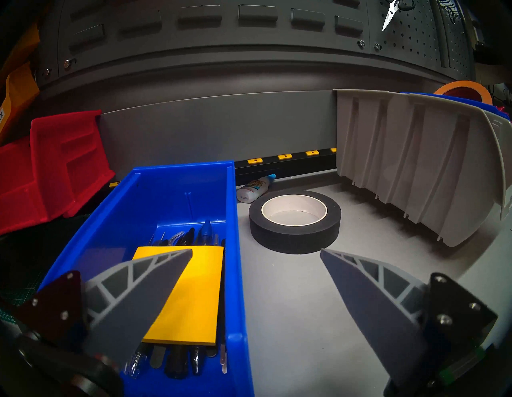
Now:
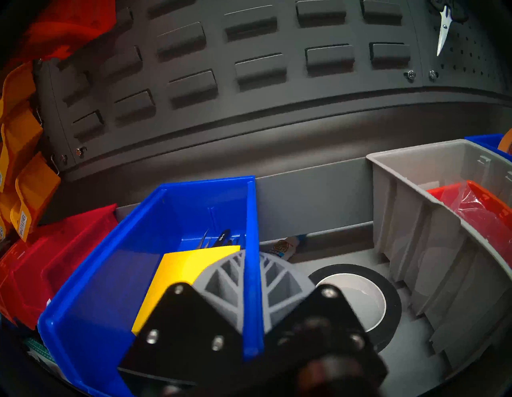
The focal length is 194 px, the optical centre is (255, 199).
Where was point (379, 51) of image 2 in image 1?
[342, 21]
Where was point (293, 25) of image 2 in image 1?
out of view
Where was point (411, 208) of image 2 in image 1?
[370, 112]
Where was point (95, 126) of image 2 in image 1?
[95, 37]
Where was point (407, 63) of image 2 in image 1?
[360, 34]
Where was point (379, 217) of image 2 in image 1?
[342, 140]
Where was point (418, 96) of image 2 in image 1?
[366, 60]
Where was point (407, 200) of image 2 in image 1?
[367, 108]
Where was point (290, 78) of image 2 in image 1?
[278, 25]
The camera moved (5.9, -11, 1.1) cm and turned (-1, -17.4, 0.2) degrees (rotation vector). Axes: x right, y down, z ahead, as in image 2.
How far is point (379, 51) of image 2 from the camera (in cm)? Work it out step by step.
Same point in image 1: (342, 21)
Lens distortion: too large to triangulate
Depth ≈ 17.2 cm
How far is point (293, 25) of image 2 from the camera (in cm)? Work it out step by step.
Same point in image 1: out of view, so can't triangulate
Depth ≈ 16.8 cm
